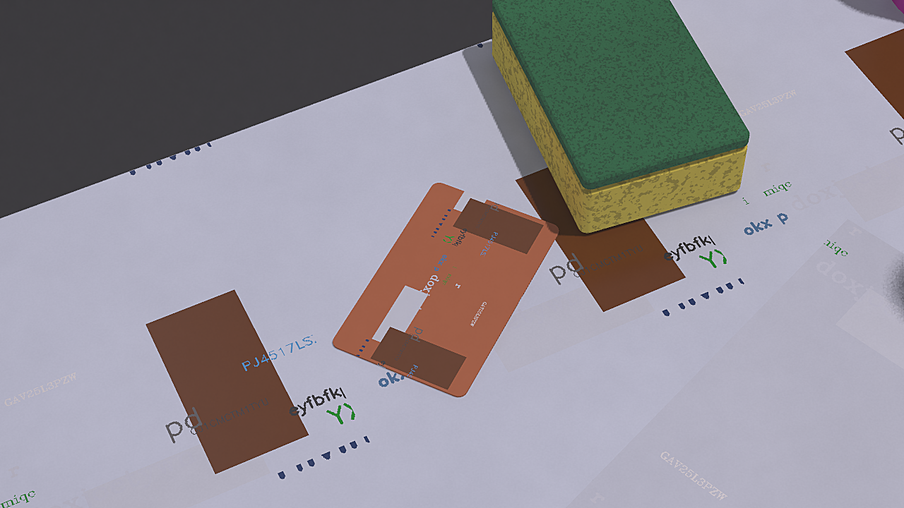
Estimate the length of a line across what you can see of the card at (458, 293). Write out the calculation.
Real size ~ 5.4 cm
Edges: (388, 253), (507, 322)
Size in the image = sqrt((507 - 388)**2 + (322 - 253)**2) = 138 px
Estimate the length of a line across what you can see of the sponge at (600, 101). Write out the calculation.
Real size ~ 7.3 cm
Edges: (532, 136), (700, 52)
Size in the image = sqrt((700 - 532)**2 + (136 - 52)**2) = 188 px
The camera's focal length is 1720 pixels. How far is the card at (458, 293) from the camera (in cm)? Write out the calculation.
Depth = focal length * real size / size in the image = 1720 * 5.4 / 138 = 67.3 cm
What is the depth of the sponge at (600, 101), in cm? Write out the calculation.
Depth = focal length * real size / size in the image = 1720 * 7.3 / 188 = 66.8 cm
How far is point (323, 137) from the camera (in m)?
0.688
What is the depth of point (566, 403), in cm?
61.1
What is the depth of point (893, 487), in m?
0.588
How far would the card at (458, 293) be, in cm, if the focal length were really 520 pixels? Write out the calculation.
Depth = focal length * real size / size in the image = 520 * 5.4 / 138 = 20.3 cm
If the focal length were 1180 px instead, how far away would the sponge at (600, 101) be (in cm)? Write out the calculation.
Depth = focal length * real size / size in the image = 1180 * 7.3 / 188 = 45.8 cm
